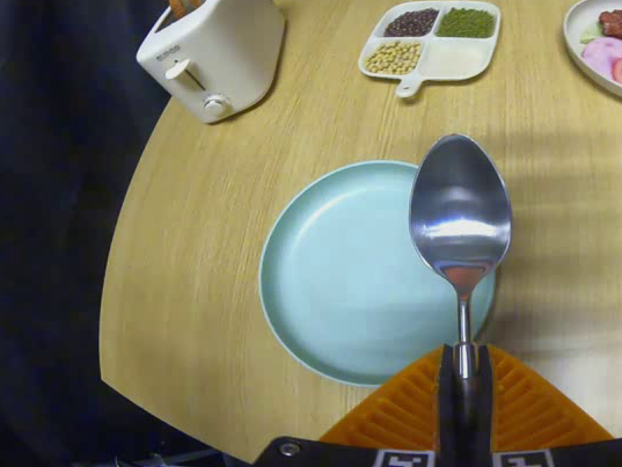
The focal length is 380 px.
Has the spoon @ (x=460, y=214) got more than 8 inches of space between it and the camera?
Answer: No.
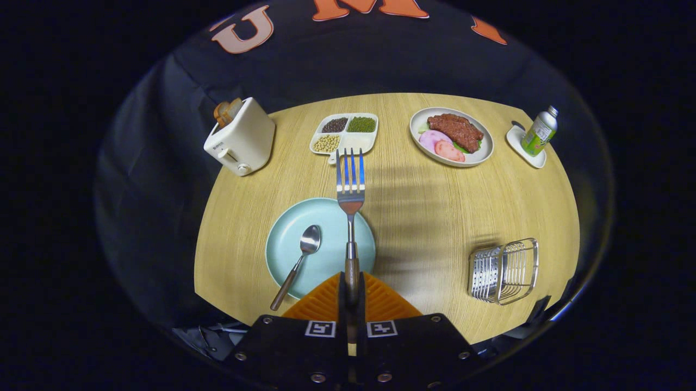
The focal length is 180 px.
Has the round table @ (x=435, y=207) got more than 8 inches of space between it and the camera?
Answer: Yes.
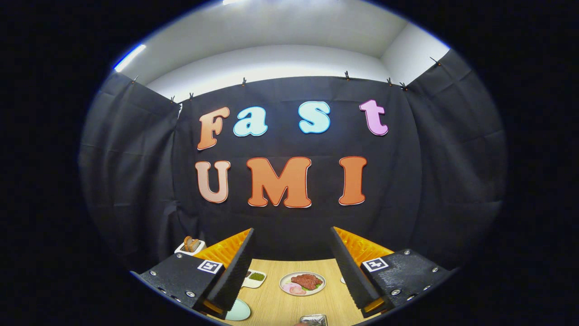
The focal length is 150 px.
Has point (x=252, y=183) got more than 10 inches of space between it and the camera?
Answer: Yes.
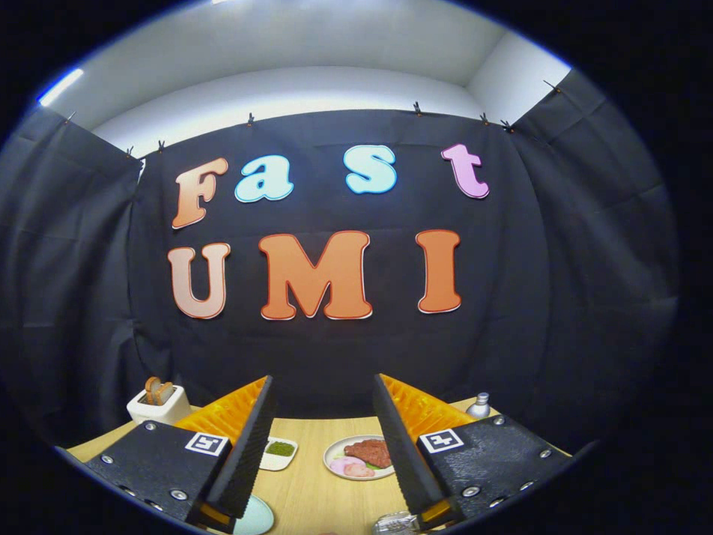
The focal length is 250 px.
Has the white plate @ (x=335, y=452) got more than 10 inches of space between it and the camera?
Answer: Yes.
